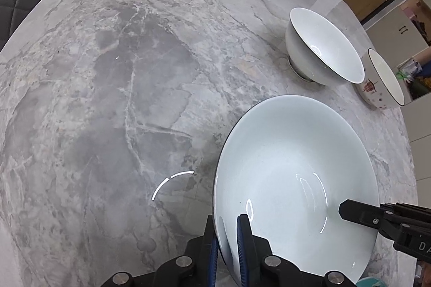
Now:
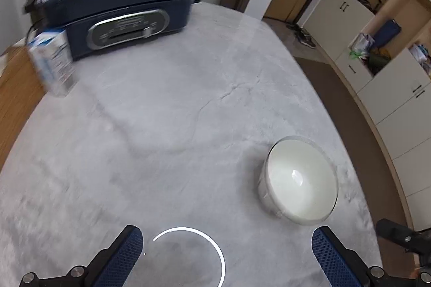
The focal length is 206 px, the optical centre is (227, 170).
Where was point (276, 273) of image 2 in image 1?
[365, 136]
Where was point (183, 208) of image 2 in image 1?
hidden
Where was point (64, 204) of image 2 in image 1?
[204, 10]
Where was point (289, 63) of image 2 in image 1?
[365, 31]
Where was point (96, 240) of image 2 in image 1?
[233, 37]
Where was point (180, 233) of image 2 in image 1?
hidden
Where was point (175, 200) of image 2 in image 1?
hidden
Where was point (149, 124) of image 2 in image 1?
[281, 6]
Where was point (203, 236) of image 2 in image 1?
hidden
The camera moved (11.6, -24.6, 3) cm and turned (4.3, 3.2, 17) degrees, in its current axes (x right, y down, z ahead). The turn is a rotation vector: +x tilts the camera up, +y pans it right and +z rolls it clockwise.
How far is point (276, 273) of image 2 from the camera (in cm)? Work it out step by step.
Same point in image 1: (365, 136)
Lens distortion: too large to triangulate
Estimated depth ≈ 26.5 cm
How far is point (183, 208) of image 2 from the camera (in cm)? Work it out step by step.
Same point in image 1: hidden, so can't triangulate
Estimated depth ≈ 26.7 cm
